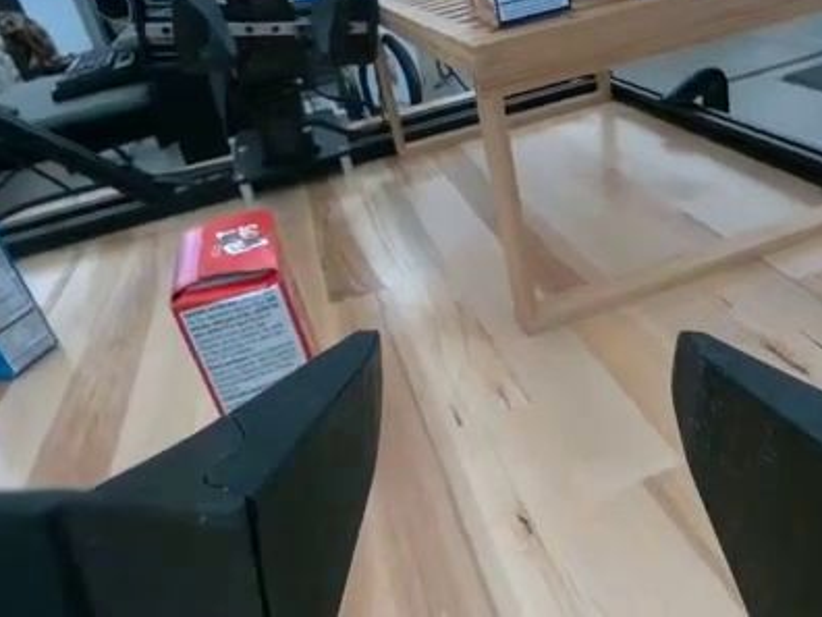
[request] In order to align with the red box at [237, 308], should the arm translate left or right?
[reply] left
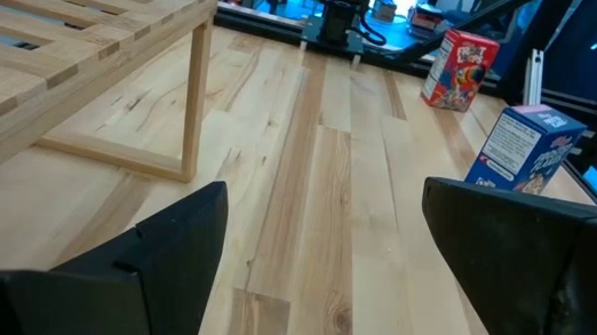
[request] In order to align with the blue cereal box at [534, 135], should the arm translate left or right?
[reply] right
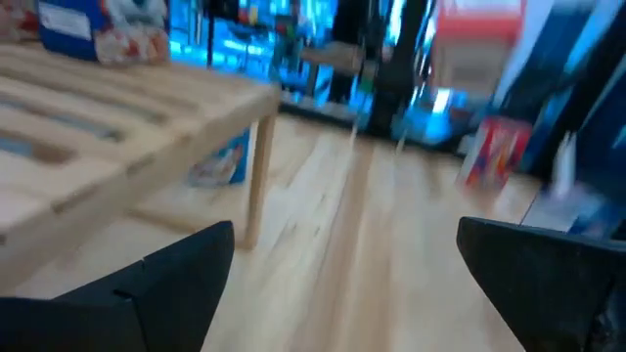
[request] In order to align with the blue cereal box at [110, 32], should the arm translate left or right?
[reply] left
